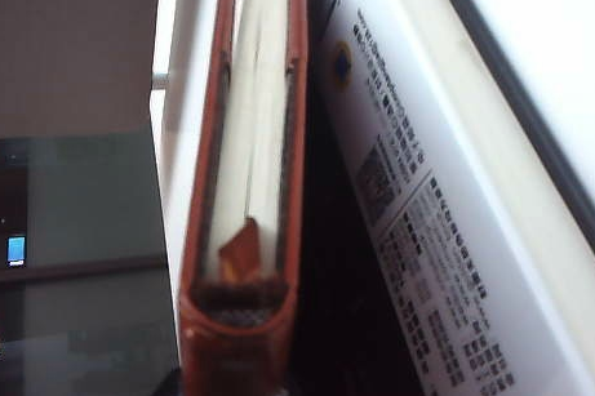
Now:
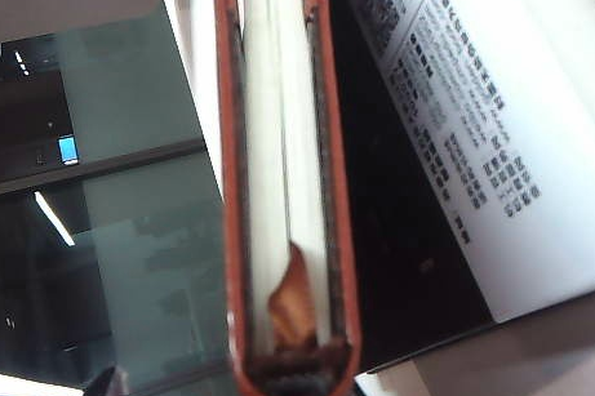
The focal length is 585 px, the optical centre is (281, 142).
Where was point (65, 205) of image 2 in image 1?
[0, 309]
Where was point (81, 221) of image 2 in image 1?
[14, 328]
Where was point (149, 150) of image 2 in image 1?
[101, 261]
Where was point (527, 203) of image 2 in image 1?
[502, 388]
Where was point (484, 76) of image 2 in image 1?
[469, 266]
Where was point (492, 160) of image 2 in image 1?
[472, 343]
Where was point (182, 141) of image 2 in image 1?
[142, 256]
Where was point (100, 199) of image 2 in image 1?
[39, 307]
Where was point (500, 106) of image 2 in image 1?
[482, 295]
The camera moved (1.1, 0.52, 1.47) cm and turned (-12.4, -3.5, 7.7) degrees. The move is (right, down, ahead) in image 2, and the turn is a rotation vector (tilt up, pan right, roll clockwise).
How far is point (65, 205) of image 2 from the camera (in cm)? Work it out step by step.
Same point in image 1: (0, 309)
Lens distortion: small
Corrected for the turn = (0, 309) rotated by (12.4, 3.5, -7.7) degrees = (68, 207)
Disparity in x = 68 - 65 = 3 px, too small to triangulate
Depth by eye ≈ 281.3 cm
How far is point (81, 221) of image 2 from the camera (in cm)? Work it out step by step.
Same point in image 1: (14, 328)
Lens distortion: small
Corrected for the turn = (14, 328) rotated by (12.4, 3.5, -7.7) degrees = (85, 222)
Disparity in x = 85 - 81 = 4 px, too small to triangulate
Depth by eye ≈ 278.2 cm
